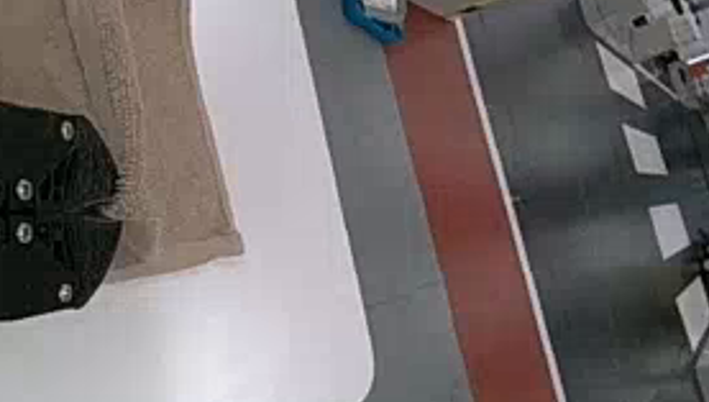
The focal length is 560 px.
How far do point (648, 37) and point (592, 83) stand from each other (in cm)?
281.8

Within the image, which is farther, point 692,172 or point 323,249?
point 692,172

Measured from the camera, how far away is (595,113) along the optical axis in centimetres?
528.7

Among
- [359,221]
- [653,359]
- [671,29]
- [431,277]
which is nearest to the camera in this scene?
[359,221]

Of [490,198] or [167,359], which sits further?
[490,198]

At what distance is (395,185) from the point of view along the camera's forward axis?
2141 millimetres

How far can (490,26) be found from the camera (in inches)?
140.31

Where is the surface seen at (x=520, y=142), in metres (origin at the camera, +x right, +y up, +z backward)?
(0.993, 0.354, -3.447)

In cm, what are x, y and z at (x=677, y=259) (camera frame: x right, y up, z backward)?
(358.7, -66.2, -649.1)

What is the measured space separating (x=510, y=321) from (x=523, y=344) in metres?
0.148

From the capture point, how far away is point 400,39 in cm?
231.4

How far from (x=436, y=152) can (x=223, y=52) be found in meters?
2.127

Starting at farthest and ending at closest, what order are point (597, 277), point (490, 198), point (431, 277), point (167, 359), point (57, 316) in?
point (597, 277)
point (490, 198)
point (431, 277)
point (167, 359)
point (57, 316)

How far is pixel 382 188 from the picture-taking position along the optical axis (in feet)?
6.740

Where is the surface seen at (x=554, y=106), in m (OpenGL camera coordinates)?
(1.468, 0.702, -4.258)

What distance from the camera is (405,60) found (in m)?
2.501

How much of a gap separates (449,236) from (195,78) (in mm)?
2071

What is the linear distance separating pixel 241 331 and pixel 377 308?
1500mm

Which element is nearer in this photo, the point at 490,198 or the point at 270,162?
the point at 270,162

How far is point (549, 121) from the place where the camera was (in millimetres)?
4025

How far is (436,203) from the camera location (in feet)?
7.738

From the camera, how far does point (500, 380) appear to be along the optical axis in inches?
94.19

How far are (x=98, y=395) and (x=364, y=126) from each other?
6.039ft
